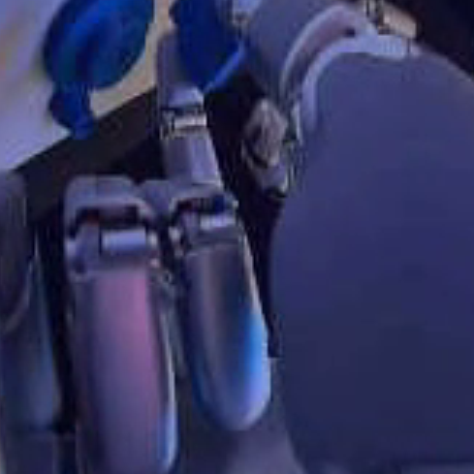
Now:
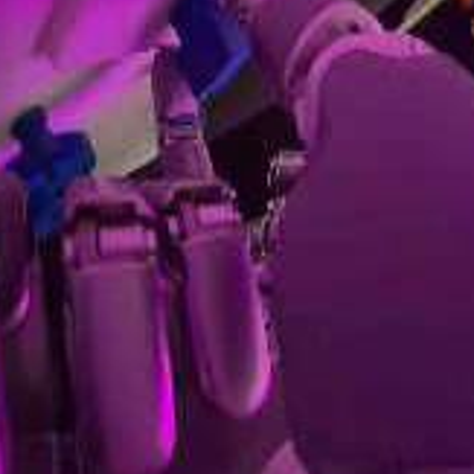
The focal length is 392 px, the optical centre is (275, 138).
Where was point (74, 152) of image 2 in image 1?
out of view
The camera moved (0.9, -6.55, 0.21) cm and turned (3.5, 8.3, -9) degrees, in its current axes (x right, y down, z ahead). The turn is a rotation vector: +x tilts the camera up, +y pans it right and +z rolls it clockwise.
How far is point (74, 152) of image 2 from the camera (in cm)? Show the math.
Match in image 1: out of view, so can't triangulate
Estimated depth ≈ 15.9 cm
